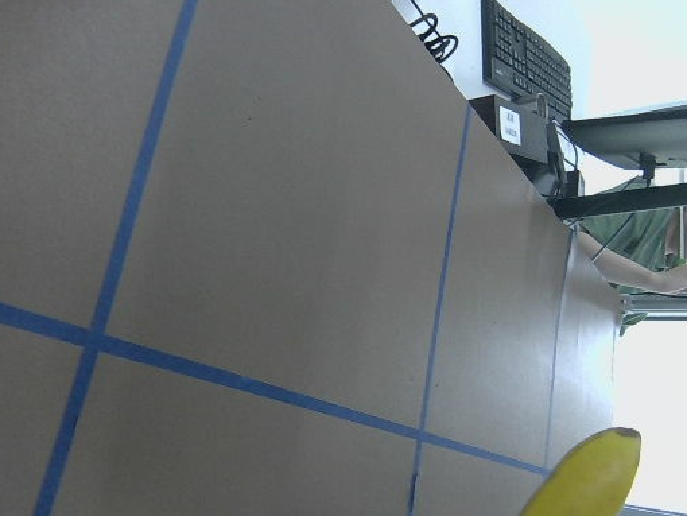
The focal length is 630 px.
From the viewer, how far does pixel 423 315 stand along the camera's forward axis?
0.66 metres

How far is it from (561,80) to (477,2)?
383 millimetres

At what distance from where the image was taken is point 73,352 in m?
0.34

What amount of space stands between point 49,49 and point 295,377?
11.12 inches

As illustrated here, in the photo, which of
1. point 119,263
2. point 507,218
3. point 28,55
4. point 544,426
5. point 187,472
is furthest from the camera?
point 544,426

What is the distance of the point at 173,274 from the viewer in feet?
1.29

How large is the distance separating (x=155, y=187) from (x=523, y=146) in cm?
76.7

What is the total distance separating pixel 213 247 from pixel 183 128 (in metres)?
0.08

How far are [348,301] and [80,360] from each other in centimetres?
25.7

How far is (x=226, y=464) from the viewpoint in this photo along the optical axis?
0.42 meters

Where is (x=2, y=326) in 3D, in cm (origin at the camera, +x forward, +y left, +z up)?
(30.6, 17.1, -3.4)

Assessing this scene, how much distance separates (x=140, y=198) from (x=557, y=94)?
3.770 ft

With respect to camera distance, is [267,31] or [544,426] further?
[544,426]

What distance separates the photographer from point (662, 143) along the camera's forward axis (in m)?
1.01

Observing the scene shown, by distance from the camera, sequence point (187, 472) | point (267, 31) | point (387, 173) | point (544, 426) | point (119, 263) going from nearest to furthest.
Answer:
point (119, 263), point (187, 472), point (267, 31), point (387, 173), point (544, 426)

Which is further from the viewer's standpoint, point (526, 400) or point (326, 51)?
point (526, 400)

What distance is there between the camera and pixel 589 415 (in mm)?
1139

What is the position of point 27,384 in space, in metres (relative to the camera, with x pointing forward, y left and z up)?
(0.315, 0.163, -0.065)

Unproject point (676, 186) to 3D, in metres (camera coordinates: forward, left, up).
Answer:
(1.100, -0.575, 0.123)

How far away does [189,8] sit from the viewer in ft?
1.37

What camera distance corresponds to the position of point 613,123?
92.5cm

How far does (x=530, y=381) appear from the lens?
905mm

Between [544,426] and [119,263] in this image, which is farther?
[544,426]
